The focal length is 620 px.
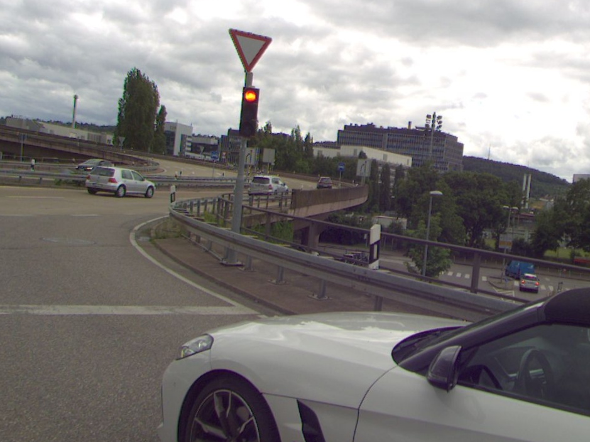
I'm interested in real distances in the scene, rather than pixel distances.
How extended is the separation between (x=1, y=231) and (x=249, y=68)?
21.7ft

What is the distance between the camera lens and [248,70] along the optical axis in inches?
482

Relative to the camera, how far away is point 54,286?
8762 millimetres

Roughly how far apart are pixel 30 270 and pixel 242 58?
16.9ft

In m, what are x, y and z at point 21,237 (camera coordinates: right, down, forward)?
(-5.51, 0.32, 14.14)

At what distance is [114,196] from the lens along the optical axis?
32.6 m

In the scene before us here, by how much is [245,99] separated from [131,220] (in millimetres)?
11715

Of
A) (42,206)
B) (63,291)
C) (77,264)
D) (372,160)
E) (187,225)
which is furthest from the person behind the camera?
(372,160)

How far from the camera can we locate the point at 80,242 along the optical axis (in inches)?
568

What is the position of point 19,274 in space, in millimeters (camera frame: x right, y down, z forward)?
(-3757, 710, 9579)

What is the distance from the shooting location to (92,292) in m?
8.64

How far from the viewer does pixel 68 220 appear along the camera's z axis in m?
19.6

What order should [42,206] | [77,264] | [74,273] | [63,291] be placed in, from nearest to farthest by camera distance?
[63,291] < [74,273] < [77,264] < [42,206]

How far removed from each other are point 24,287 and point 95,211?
629 inches

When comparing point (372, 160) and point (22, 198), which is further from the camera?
point (372, 160)

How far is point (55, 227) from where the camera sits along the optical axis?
1718 cm

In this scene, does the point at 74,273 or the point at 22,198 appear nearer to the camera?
the point at 74,273

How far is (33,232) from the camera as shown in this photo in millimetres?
15295

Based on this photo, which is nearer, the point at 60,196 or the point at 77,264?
the point at 77,264

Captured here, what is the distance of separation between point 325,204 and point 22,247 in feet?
103

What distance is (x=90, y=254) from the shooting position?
12.4 meters

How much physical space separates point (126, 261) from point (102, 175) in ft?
75.6

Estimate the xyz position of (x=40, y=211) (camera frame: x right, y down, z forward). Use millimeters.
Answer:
(-7812, -277, 21461)
